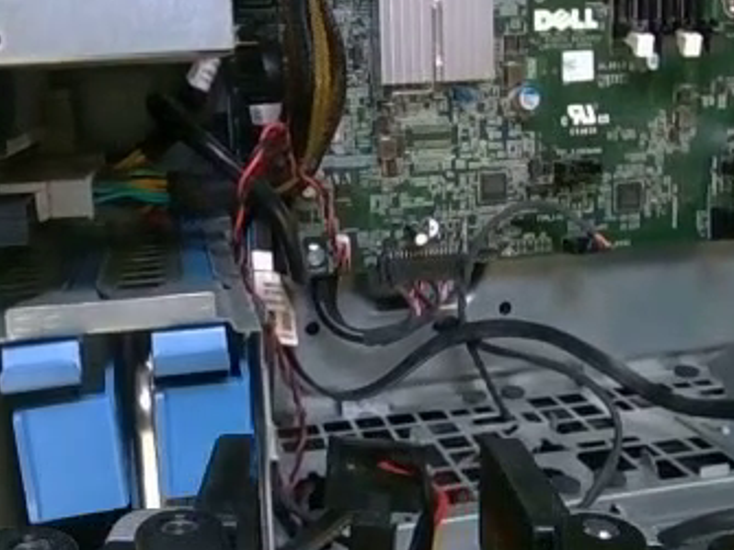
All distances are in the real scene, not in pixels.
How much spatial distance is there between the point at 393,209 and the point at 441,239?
0.077 ft

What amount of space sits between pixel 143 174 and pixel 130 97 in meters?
0.059

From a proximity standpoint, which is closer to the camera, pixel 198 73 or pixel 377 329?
pixel 198 73

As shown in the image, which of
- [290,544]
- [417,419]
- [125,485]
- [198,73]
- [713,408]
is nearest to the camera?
[125,485]

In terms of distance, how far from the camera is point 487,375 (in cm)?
35.0

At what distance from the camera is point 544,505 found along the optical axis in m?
0.125

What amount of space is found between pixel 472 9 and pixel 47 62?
195 millimetres

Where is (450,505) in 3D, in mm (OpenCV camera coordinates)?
(27, 74, 289)

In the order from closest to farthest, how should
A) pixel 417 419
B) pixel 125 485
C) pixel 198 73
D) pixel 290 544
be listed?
pixel 125 485 → pixel 290 544 → pixel 198 73 → pixel 417 419

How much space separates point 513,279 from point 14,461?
0.739ft

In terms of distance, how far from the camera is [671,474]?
0.305 meters

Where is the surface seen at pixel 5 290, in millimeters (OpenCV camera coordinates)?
(-80, 3, 187)

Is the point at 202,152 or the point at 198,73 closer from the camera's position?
the point at 202,152

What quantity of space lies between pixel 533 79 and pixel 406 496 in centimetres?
19.8

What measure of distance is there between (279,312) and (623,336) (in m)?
0.173

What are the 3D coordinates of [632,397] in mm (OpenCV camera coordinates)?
(107, 49, 362)

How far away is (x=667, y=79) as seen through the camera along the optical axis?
1.149 ft

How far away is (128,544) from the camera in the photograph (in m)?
0.115

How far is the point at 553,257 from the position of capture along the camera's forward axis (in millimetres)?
370

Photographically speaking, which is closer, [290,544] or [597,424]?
[290,544]

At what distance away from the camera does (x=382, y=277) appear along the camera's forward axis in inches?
13.29

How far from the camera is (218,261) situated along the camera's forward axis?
0.232m

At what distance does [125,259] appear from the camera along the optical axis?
8.51 inches
